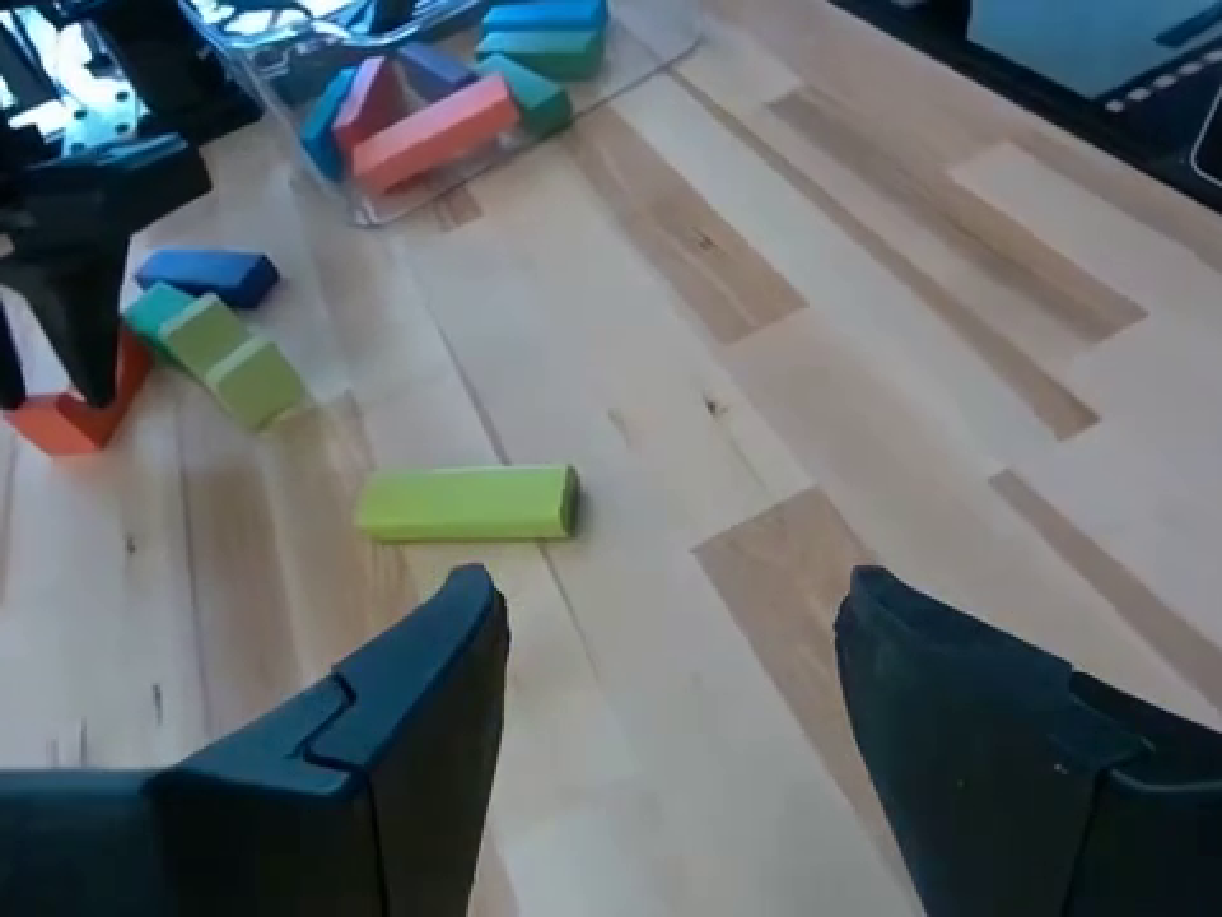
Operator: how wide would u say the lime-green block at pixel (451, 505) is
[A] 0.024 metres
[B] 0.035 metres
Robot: A
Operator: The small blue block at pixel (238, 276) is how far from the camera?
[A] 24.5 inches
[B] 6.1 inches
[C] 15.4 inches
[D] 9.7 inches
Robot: C
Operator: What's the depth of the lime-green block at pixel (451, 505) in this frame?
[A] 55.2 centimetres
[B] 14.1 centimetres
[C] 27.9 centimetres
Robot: C
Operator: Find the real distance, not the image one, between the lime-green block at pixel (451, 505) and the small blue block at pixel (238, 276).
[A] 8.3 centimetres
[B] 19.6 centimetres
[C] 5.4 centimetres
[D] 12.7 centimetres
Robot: B
